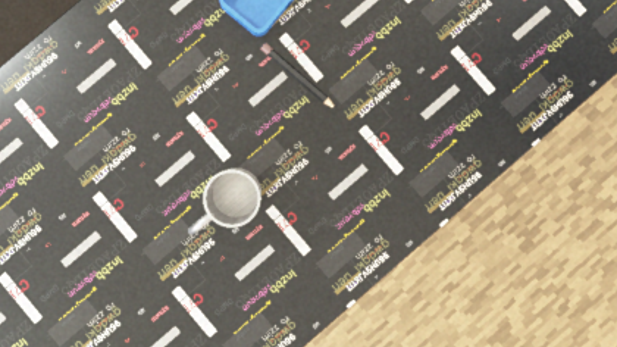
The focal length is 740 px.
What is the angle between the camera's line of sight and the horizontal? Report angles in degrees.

87

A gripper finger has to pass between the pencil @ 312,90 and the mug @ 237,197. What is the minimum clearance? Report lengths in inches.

5.0

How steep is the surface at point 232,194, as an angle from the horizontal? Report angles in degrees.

0

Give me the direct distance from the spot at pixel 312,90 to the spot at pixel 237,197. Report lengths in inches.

6.6

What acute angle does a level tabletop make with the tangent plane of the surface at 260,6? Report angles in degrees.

0

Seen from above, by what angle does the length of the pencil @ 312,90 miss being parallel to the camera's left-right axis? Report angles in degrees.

41

